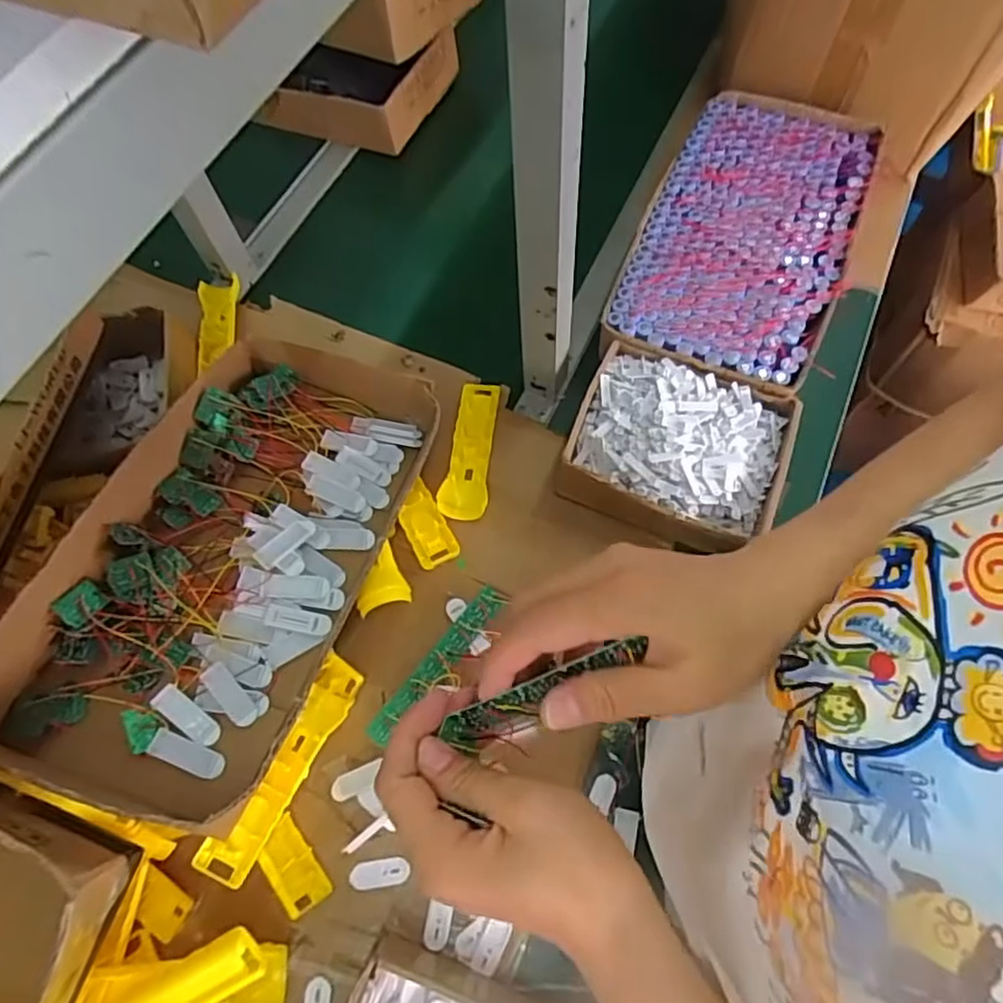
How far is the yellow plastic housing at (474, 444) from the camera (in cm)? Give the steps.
Edges: (479, 384), (459, 521)
Real span ≈ 15.4 cm
Apparent span = sqrt((479 - 459)^2 + (521 - 384)^2) = 138 px
Focal length ≈ 650 px
Depth = focal length * real span / apparent span = 650 * 15.4 / 138 = 72.5 cm
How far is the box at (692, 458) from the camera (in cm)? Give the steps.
Edges: (572, 424), (780, 494)
Real span ≈ 23.0 cm
Apparent span = sqrt((780 - 572)^2 + (494 - 424)^2) = 219 px
Depth = focal length * real span / apparent span = 650 * 23.0 / 219 = 68.3 cm
